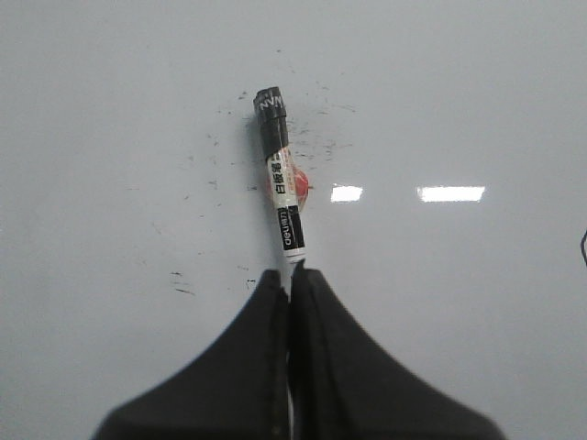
how far is pixel (19, 161) from pixel (494, 139) in real life
=> Somewhere around 337 millimetres.
Depth reading at pixel (494, 139)?
=> Pixel (494, 139) sits about 320 millimetres away.
How far does the camera sit from pixel (92, 315)?
=> Close to 313 millimetres.
Less than 160 millimetres between the lens and pixel (115, 123)? (yes/no)
=> No.
Pixel (328, 387) nearer to the lens than pixel (19, 161)? (yes/no)
=> Yes.
Measure the straight-line distance from pixel (328, 387) to pixel (92, 315).
=> Just about 287 millimetres.
